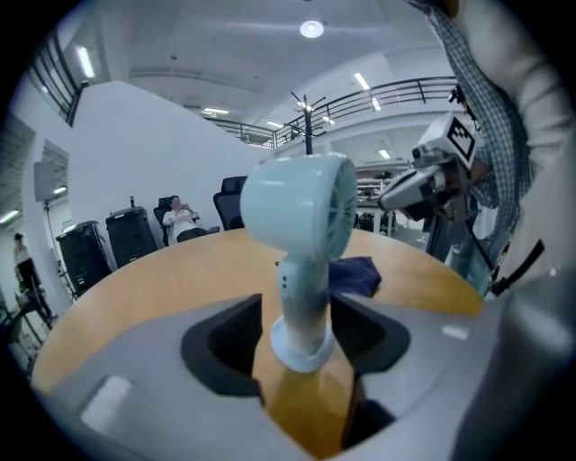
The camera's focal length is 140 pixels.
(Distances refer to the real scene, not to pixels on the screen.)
For the log: distance between the spot at (x=234, y=149) and the spot at (x=199, y=194)?
Answer: Approx. 1.25 metres.
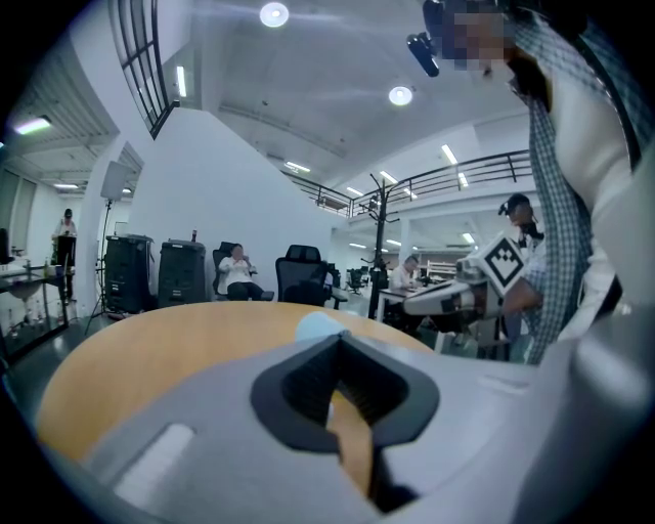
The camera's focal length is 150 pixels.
For the log: distance between the spot at (x=431, y=200) and the spot at (x=258, y=174)?
Answer: Approx. 3.70 metres.
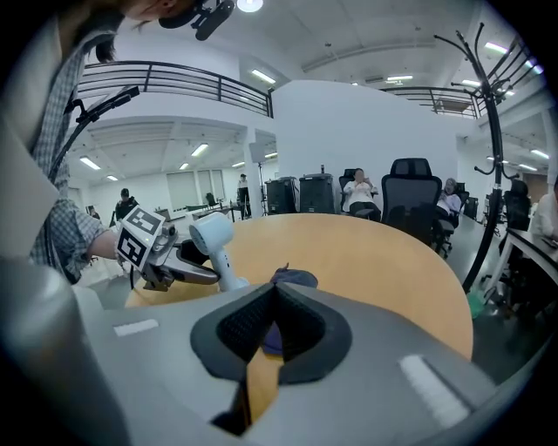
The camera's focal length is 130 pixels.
For the log: distance between the spot at (x=279, y=277) and the spot at (x=263, y=226)?
Answer: Approx. 0.45 metres.
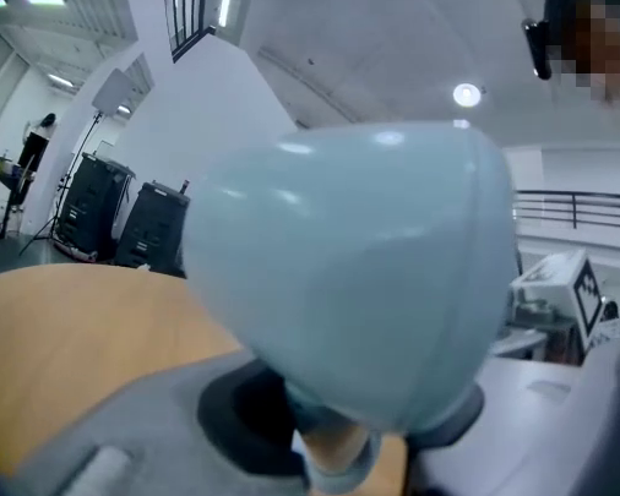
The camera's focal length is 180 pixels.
For the log: distance between the spot at (x=163, y=233) and the spot at (x=202, y=165)?
Answer: Approx. 1.10 metres.
